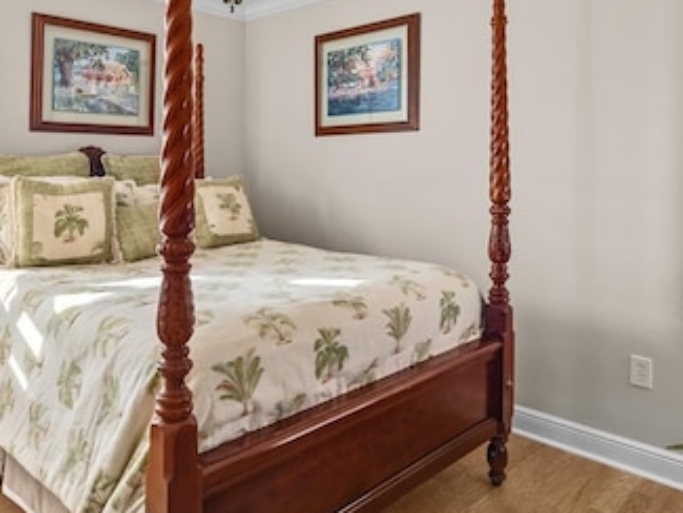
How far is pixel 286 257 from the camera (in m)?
2.98

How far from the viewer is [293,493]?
1.69 metres

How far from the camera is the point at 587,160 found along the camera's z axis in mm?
2950

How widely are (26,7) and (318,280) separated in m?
2.25

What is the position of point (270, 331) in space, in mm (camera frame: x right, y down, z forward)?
(-193, 199, 1711)

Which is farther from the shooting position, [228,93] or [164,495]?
[228,93]

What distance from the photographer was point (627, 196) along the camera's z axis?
2842mm

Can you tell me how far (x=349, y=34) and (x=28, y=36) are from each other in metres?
1.71

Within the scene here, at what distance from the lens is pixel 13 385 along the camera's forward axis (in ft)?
6.94

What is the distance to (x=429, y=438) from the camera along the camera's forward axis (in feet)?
7.40

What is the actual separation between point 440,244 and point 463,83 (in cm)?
80

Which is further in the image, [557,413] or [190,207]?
[557,413]

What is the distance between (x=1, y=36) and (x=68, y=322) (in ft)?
6.67

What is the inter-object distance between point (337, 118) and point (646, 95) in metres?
1.68

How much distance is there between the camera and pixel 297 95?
4121mm

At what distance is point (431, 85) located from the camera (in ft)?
11.4

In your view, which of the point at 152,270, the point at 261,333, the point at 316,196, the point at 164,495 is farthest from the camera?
the point at 316,196

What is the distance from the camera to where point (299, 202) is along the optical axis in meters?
4.11

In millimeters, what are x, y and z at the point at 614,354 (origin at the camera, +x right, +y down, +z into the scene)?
(1165, 428, 2907)

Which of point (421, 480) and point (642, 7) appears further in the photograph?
point (642, 7)

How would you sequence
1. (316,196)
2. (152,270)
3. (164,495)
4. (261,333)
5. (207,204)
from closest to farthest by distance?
1. (164,495)
2. (261,333)
3. (152,270)
4. (207,204)
5. (316,196)

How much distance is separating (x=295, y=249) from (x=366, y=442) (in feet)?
4.84

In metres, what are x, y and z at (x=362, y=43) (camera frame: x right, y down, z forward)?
(0.10, -1.17, 3.75)
